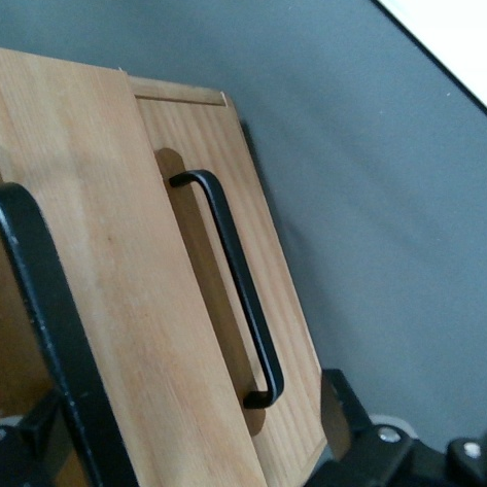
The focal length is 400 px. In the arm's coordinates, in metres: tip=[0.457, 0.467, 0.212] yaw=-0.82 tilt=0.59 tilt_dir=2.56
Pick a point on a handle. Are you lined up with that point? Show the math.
Handle: pixel (257, 398)
Spot straight below the gripper: (200, 376)
Offset right in the image ≈ -0.029 m, after correcting for the viewing angle (in raw pixels, the point is right of the landing spot)
Offset up in the image ≈ -0.084 m
Image right, in the arm's axes = (cos(yaw), sin(yaw)) = (cos(-0.82), sin(-0.82)) = (0.682, -0.731)
Image up, in the arm's axes = (-sin(yaw), cos(yaw)) = (0.731, 0.682)
Move = offset right × image right + offset up × image up = -0.029 × (0.682, -0.731) + (-0.084) × (0.731, 0.682) = (-0.081, -0.036) m
Goal = tip + move = (0.457, 0.467) + (-0.081, -0.036) = (0.376, 0.431) m
Distance to move = √((-0.081)² + (-0.036)²) = 0.089 m
Lined up (within 0.02 m)? 0.089 ≥ 0.02, so no
